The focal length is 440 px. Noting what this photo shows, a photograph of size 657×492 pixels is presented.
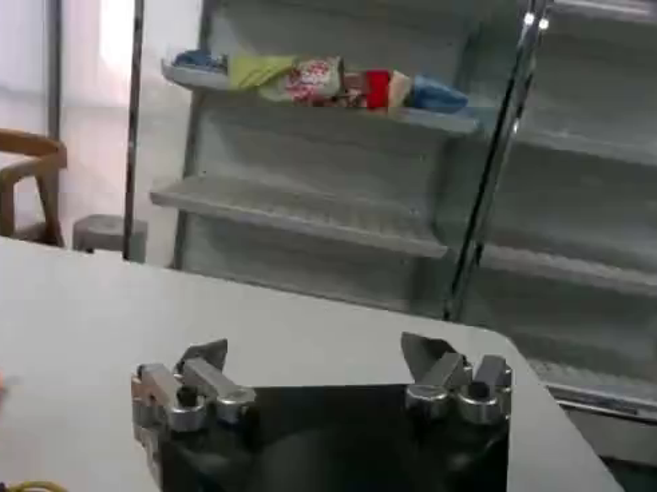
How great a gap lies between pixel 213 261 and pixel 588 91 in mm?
1338

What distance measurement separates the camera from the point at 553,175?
1.285 m

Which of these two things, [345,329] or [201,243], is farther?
[201,243]

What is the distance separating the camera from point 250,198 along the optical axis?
4.726 feet

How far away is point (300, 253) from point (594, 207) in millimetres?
964

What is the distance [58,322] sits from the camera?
0.449 metres

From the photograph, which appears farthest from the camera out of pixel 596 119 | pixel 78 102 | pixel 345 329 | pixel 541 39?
pixel 78 102

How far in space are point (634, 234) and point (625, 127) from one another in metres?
0.333

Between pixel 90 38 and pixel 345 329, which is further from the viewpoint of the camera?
pixel 90 38

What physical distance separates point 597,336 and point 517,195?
1.894 feet

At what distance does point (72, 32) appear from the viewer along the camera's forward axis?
69.87 inches

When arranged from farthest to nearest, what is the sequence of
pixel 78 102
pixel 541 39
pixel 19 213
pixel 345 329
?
1. pixel 78 102
2. pixel 19 213
3. pixel 541 39
4. pixel 345 329

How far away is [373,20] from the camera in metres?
1.506

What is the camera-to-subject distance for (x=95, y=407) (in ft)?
1.136

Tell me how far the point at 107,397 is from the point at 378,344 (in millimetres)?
307

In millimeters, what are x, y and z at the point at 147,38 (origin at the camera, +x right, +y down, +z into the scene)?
(-472, -541, 1135)

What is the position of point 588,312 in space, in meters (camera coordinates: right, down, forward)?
(0.829, 0.213, 1.447)

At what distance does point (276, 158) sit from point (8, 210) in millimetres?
896

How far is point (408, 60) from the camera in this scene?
1.539m

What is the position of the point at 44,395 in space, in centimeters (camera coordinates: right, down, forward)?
(-23.3, 12.2, 34.7)

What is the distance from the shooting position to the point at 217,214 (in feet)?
4.309

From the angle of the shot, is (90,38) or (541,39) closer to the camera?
(541,39)

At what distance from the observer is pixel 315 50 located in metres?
1.544
